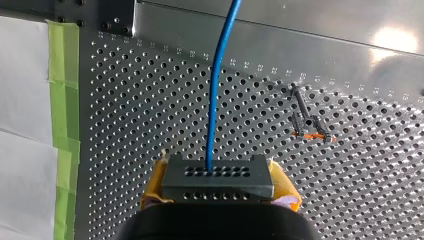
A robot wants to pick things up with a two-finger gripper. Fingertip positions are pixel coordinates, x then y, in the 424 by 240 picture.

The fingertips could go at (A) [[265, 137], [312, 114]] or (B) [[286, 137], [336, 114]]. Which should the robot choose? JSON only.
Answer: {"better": "B", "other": "slips"}

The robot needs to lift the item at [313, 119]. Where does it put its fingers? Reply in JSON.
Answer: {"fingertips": [[288, 124], [333, 136]]}

